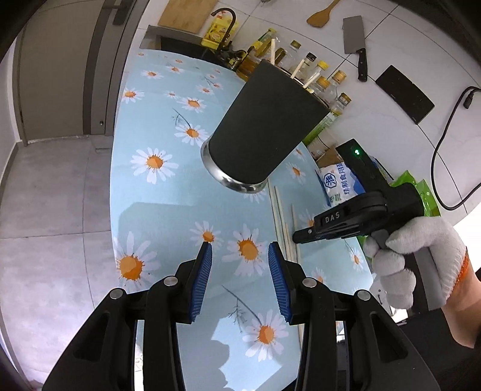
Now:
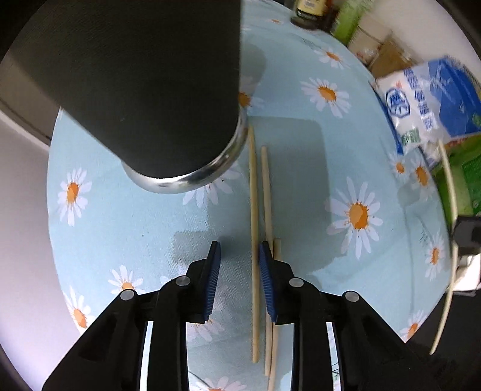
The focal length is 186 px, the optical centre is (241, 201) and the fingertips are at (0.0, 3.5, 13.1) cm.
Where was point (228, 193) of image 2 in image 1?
[263, 200]
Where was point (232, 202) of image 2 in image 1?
[265, 204]
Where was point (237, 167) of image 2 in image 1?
[265, 191]
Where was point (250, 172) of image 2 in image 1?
[271, 194]
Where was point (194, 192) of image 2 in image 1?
[248, 194]
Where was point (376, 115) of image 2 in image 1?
[317, 186]
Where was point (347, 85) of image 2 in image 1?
[305, 169]
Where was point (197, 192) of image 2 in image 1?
[249, 195]
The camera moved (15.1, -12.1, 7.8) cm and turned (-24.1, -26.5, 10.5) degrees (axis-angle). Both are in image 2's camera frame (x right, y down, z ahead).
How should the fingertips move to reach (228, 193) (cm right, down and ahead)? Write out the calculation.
In image 1: (263, 200)
Lens distortion: small
Without the rotation = (263, 200) rotated by (24.1, 26.5, -10.5) degrees = (363, 91)
Disparity in x = 363 - 228 = 135 px
Pixels from centre = 363 - 241 = 122 px
Depth = (focal length * move right - pixels from centre * move ahead) / disparity = (186 * 15.1 - 122 * 7.8) / 135 = (2808.6 - 951.6) / 135 = 1857 / 135 = 13.8 cm
Right of the camera = (x - centre x) * depth / focal length = (228 - 241) * 13.8 / 186 = -1.0 cm
Down from the camera = (y - centre y) * depth / focal length = (193 - 201) * 13.8 / 186 = -0.6 cm
Offset = (right, down, depth) - fingertips = (-1.0, -0.6, 13.8) - (0.0, 3.5, 13.1) = (-1.0, -4.1, 0.7) cm
Between the fingers? no
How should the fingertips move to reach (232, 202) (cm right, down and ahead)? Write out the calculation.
In image 1: (265, 204)
Lens distortion: small
Without the rotation = (265, 204) rotated by (24.1, 26.5, -10.5) degrees = (367, 96)
Disparity in x = 367 - 232 = 135 px
Pixels from centre = 367 - 241 = 126 px
Depth = (focal length * move right - pixels from centre * move ahead) / disparity = (186 * 15.1 - 126 * 7.8) / 135 = (2808.6 - 982.8) / 135 = 1825.8 / 135 = 13.5 cm
Right of the camera = (x - centre x) * depth / focal length = (232 - 241) * 13.5 / 186 = -0.7 cm
Down from the camera = (y - centre y) * depth / focal length = (202 - 201) * 13.5 / 186 = 0.1 cm
Offset = (right, down, depth) - fingertips = (-0.7, 0.1, 13.5) - (0.0, 3.5, 13.1) = (-0.7, -3.4, 0.4) cm
Between the fingers? no
